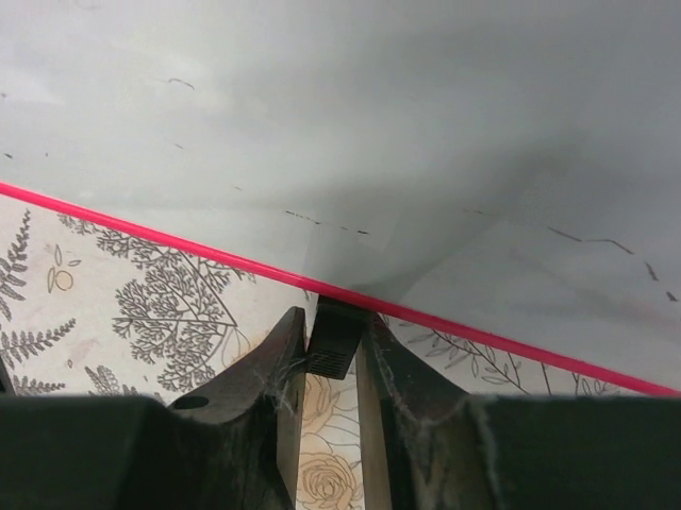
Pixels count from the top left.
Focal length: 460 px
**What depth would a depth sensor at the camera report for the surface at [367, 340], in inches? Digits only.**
4.3

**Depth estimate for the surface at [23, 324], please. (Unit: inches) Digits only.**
6.9

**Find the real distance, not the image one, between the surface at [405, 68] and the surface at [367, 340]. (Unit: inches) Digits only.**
3.3

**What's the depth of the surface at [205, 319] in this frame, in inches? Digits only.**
6.6

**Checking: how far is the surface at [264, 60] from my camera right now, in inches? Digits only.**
5.6

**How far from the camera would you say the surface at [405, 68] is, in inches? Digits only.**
5.5

